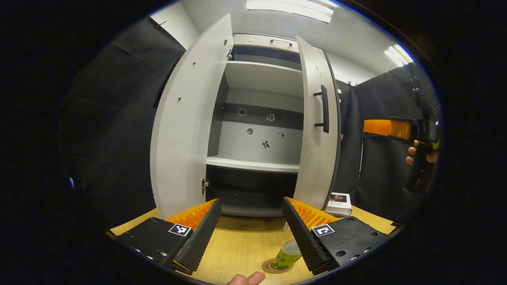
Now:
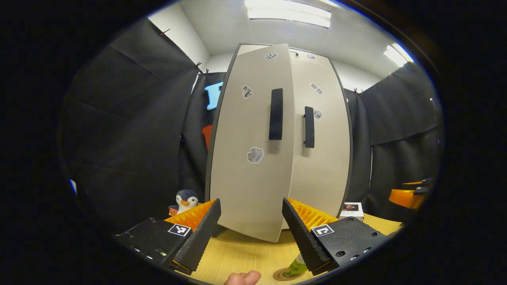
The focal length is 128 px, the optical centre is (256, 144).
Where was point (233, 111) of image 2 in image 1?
moved
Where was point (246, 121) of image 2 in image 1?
moved
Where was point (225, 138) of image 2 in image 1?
moved
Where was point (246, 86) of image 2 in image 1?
moved
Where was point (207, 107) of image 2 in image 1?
hidden
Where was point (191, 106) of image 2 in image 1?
hidden
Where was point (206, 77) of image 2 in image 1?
hidden
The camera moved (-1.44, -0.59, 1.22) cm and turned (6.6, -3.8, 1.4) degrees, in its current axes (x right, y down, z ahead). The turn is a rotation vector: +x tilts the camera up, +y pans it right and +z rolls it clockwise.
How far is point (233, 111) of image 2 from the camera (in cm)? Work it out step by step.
Match in image 1: it moved, so can't triangulate
Depth ≈ 38.9 cm
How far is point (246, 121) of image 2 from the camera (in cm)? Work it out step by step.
Match in image 1: it moved, so can't triangulate
Depth ≈ 35.6 cm
